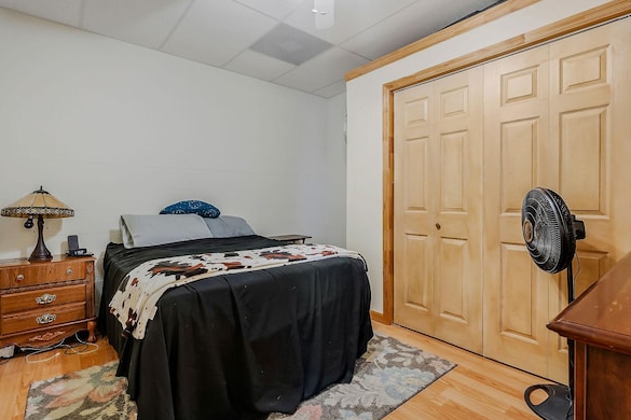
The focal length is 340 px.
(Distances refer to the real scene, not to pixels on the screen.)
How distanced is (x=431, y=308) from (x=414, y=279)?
26 centimetres

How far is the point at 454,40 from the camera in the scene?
7.97ft

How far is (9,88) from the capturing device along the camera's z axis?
2.65 metres

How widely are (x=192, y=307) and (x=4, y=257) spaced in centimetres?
214

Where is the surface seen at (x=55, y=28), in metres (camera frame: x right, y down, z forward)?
(-2.15, -1.51, 2.80)

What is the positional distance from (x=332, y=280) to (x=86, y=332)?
2092mm

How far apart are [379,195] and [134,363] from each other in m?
2.23

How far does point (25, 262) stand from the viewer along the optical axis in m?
2.48

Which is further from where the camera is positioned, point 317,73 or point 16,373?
point 317,73

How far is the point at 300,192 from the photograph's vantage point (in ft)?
14.6

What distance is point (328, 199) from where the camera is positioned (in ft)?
15.5

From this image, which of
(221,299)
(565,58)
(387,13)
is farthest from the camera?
(387,13)

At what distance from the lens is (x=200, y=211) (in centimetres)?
337

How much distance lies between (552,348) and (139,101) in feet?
12.6

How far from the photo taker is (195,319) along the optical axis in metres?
1.56

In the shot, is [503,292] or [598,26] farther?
[503,292]

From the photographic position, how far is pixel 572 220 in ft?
5.08

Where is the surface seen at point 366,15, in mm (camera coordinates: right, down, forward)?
(399, -1527, 2593)

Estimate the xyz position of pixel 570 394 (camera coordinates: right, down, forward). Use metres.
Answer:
(1.31, 0.95, 1.72)

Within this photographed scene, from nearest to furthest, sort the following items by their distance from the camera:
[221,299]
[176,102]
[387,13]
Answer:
[221,299], [387,13], [176,102]

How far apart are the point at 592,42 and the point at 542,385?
1.98 m

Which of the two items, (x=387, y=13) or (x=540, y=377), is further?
(x=387, y=13)

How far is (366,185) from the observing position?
3.18 meters
